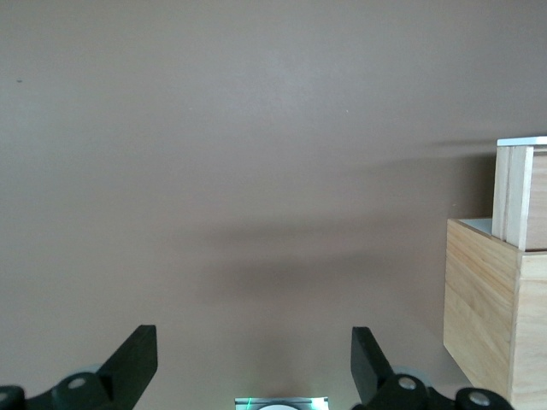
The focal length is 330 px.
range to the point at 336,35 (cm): 53
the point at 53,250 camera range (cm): 62
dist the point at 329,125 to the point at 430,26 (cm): 22
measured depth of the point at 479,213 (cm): 58
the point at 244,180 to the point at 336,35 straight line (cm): 28
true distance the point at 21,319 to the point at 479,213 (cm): 89
